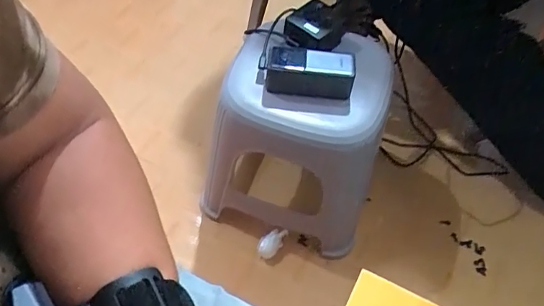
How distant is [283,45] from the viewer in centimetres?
88.4

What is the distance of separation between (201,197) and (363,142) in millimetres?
406

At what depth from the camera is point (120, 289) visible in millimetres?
254

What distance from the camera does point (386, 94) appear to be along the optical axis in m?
0.995

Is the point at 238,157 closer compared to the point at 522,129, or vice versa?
the point at 238,157

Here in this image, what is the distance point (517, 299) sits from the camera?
34.65 inches

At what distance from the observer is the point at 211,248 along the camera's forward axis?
0.938m

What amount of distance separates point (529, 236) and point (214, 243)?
2.012 ft

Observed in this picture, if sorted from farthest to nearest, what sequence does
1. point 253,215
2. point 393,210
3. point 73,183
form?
point 393,210
point 253,215
point 73,183

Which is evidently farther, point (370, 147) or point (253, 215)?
point (253, 215)

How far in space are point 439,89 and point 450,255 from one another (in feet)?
1.240

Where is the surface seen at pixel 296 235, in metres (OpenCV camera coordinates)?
(0.046, 0.158, 0.902)

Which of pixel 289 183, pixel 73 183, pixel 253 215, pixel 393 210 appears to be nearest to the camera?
pixel 73 183

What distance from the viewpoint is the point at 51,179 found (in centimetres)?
27.7

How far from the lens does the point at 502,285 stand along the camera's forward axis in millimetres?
897

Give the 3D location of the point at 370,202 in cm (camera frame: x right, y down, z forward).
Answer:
(21.7, 10.8, 103.9)

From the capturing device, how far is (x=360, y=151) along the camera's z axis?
2.453 feet

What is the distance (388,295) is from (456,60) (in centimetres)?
78.5

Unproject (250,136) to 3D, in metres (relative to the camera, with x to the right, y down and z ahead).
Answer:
(-0.038, -0.028, 0.826)

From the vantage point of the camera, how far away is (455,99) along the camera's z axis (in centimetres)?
108.7

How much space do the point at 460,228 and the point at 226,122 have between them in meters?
0.516

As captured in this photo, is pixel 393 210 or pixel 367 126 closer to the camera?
pixel 367 126

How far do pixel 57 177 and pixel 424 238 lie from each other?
2.786 feet
